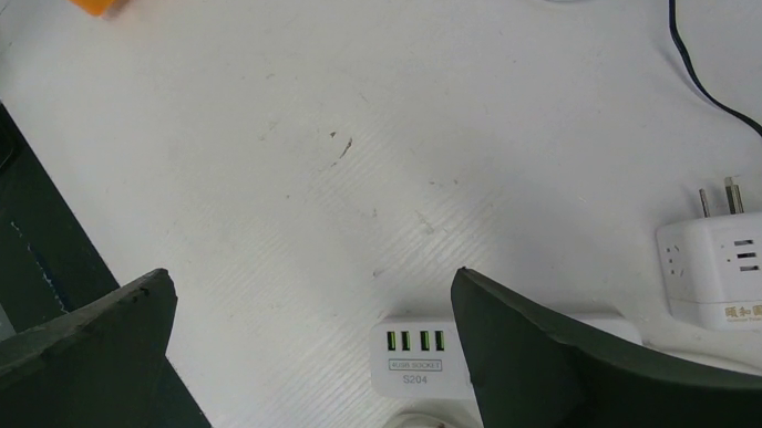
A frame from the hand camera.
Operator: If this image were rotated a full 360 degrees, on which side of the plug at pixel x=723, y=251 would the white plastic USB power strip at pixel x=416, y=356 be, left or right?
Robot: left
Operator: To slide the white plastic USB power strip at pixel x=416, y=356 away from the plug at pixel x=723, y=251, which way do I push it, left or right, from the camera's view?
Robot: left
